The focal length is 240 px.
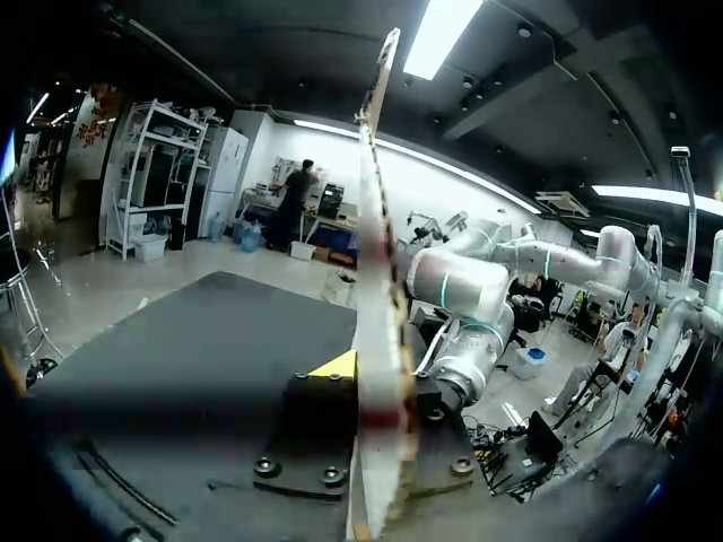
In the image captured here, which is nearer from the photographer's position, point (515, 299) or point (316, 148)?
point (515, 299)

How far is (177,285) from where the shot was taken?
178.4 cm

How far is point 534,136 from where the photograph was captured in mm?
2784

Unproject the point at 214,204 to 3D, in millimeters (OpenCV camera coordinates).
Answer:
(-2481, -999, 3319)

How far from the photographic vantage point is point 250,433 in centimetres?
22.5

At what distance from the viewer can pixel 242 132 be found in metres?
3.78

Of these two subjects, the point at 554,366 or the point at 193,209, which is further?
the point at 193,209

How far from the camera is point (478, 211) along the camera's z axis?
4809mm

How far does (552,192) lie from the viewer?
342.5 centimetres

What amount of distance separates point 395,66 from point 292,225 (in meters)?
3.12

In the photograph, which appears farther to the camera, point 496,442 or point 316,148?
point 316,148

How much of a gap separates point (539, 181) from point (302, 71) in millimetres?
5547

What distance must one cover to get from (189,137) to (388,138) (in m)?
3.52

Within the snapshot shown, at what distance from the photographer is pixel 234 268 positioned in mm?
2689

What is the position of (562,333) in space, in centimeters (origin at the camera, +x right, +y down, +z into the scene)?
(471.2, 163.3, 402.6)

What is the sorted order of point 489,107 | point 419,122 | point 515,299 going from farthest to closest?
point 419,122 > point 489,107 > point 515,299

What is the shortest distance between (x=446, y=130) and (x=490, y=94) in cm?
159.4

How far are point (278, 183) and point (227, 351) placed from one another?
4.90 m

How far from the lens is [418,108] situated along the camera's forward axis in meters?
3.63

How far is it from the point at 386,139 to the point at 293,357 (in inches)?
180.76

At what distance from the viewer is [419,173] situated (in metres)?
4.63

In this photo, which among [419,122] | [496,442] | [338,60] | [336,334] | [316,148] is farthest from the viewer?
[316,148]

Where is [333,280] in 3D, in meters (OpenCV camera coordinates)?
(-0.306, 0.161, 2.447)
